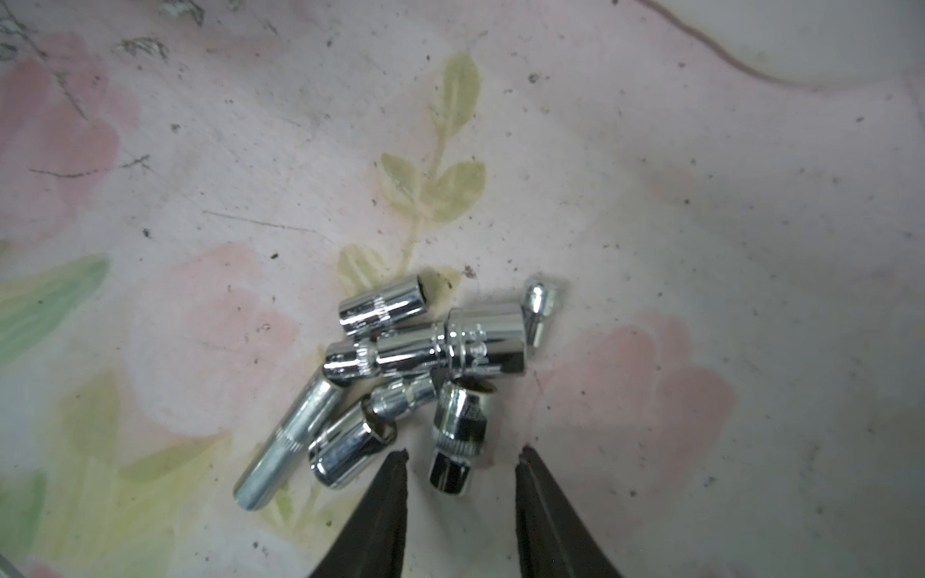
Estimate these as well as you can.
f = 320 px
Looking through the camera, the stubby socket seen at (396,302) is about 9.7 cm away.
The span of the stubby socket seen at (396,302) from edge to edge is 1.1 cm.
